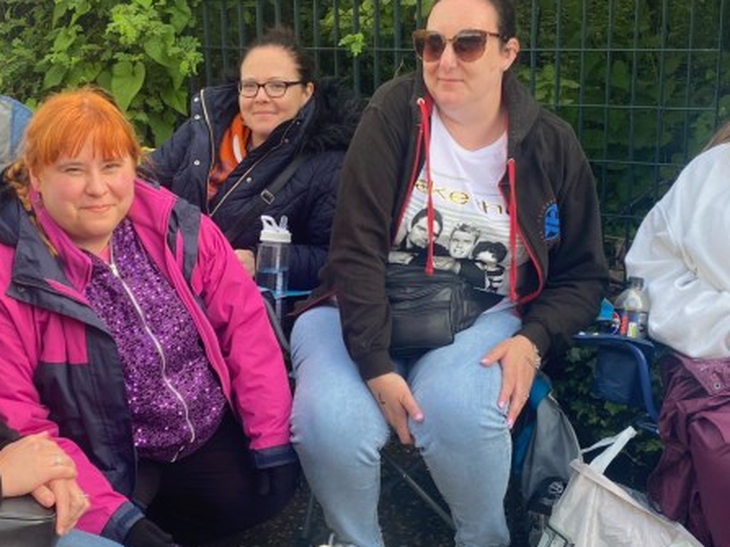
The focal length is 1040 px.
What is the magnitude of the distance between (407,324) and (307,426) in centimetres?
44

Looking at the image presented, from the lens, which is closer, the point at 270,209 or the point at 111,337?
the point at 111,337

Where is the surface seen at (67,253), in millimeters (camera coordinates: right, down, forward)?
(-827, -54, 2860)

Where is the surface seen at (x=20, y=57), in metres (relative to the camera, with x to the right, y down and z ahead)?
(-1.60, -1.00, 4.78)

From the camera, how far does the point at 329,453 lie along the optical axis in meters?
3.00

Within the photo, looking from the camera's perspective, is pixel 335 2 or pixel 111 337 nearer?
pixel 111 337

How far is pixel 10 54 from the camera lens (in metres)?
4.80

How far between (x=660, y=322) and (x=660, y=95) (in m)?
1.31

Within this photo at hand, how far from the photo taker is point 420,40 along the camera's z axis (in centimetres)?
322

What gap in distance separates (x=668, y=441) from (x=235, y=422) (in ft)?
4.27

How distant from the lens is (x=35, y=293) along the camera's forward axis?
2.75 meters

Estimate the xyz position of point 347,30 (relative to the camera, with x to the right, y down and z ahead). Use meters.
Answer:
(-0.08, -1.09, 4.66)

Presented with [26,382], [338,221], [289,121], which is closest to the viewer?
[26,382]

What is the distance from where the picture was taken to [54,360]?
9.18ft

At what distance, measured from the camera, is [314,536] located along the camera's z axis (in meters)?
3.61

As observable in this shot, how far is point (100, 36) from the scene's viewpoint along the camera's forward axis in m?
4.68

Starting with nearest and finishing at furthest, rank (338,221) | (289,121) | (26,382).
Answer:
(26,382) → (338,221) → (289,121)

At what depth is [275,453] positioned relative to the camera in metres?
3.17

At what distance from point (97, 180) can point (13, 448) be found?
0.79 metres

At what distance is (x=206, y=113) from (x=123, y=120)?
1.12 meters

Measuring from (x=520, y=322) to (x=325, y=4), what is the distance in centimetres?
209

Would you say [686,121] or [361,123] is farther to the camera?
[686,121]

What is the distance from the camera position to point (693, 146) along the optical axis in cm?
425
